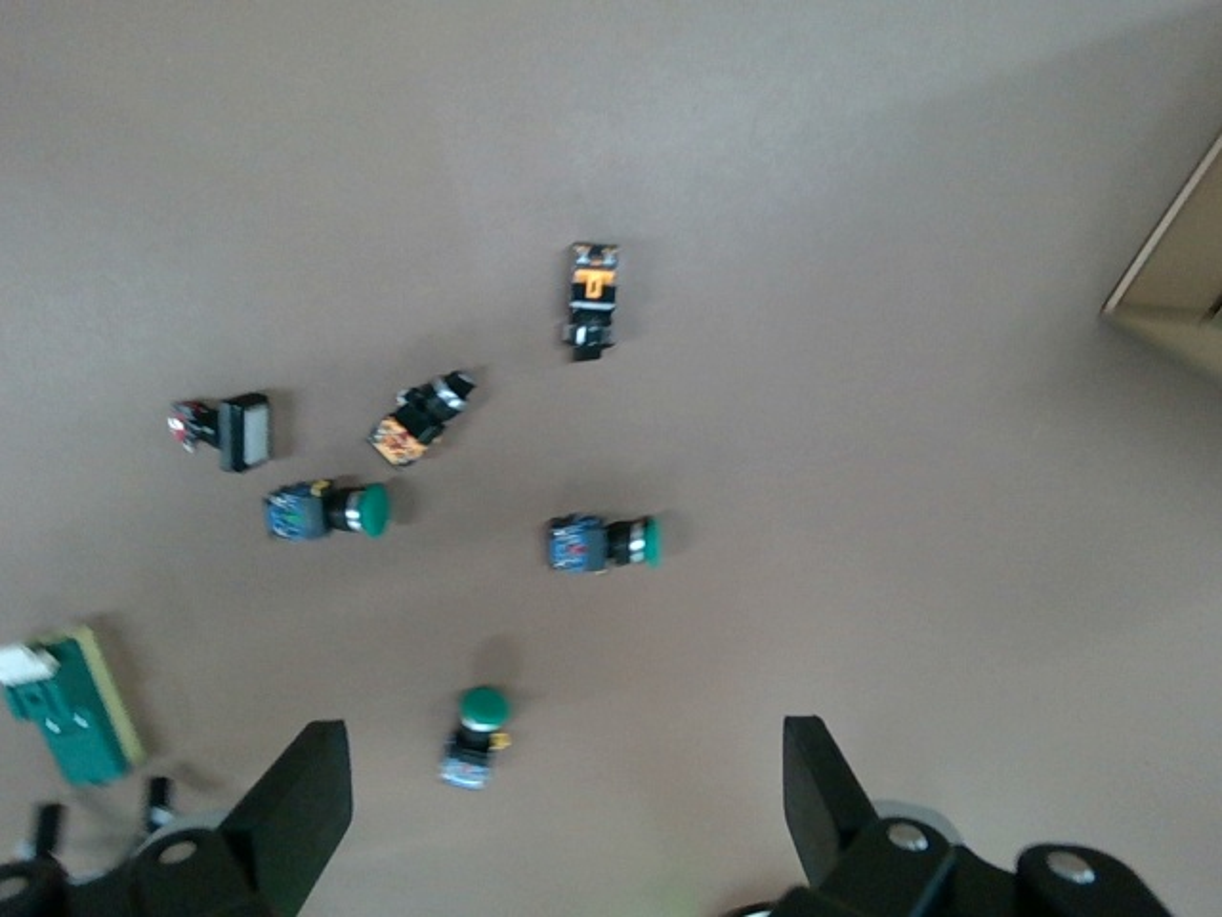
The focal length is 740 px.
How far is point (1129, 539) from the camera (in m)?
0.570
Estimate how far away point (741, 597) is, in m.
0.575
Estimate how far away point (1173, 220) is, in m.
0.491
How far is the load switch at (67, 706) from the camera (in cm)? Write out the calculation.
Real span: about 12.5 cm
Endpoints: (37, 638), (101, 783)
Span in pixels = sqrt((101 - 37)^2 + (783 - 638)^2) = 158 px
Depth = focal length * real span / span in pixels = 740 * 12.5 / 158 = 58.5 cm
